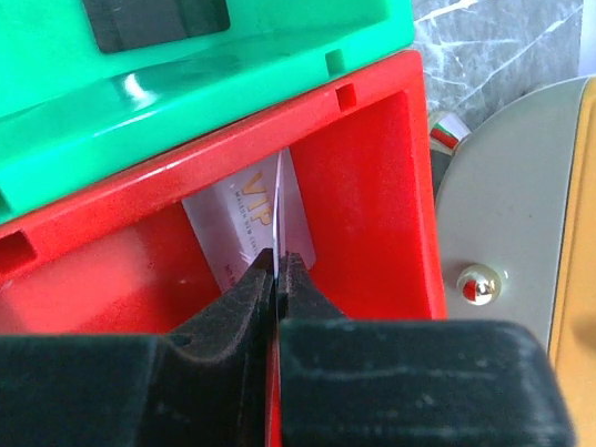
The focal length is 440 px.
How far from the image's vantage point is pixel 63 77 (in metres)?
0.145

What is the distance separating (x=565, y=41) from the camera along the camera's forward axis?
0.353 m

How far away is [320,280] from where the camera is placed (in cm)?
23.0

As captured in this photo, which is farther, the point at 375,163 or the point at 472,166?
the point at 472,166

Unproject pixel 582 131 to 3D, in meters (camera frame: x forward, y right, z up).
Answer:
(0.183, 0.122, 0.039)

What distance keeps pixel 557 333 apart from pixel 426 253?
10.8 cm

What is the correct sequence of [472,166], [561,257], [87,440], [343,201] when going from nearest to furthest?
[87,440] < [343,201] < [561,257] < [472,166]

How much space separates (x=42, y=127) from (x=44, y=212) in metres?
0.032

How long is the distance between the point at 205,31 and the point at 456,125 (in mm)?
157

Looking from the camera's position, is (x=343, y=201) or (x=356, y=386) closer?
(x=356, y=386)

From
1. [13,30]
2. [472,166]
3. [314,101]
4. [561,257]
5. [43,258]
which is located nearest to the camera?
[43,258]

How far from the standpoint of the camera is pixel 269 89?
107 millimetres

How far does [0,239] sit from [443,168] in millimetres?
235

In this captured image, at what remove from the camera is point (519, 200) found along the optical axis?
0.215m

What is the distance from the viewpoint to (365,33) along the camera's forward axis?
4.79 inches

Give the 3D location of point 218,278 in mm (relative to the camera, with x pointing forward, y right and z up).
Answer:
(196, -36, -25)

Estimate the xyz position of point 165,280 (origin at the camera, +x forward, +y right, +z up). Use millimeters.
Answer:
(186, -56, -24)

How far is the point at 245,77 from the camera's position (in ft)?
0.336

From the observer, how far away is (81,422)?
0.030m

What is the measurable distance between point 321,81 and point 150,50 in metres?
0.078

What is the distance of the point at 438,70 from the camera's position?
0.875ft

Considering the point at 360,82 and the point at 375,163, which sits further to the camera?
the point at 375,163

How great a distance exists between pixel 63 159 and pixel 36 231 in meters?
0.015
